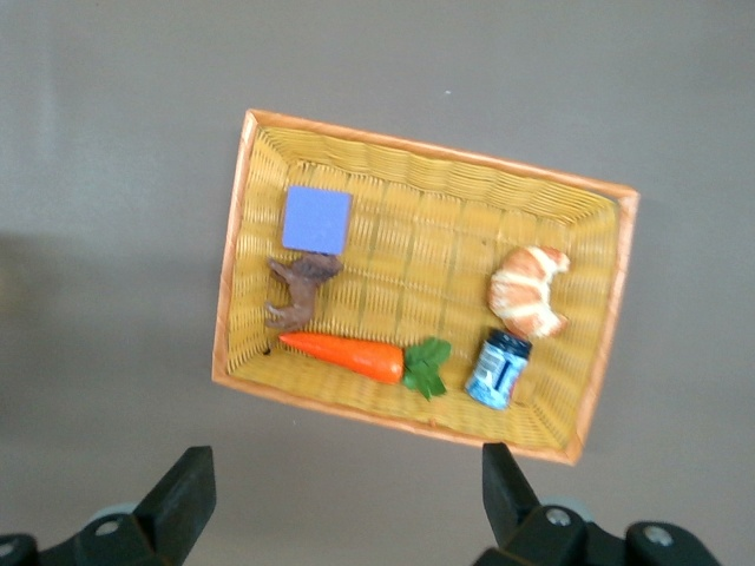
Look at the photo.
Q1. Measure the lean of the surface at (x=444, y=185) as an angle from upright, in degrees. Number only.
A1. 22

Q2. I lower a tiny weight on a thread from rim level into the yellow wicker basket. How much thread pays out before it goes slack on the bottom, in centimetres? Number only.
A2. 6.9

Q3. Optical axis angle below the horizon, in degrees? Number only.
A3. 85

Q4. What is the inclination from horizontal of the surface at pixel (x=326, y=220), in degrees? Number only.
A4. 6

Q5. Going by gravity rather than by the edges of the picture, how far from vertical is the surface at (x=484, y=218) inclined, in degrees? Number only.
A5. 88

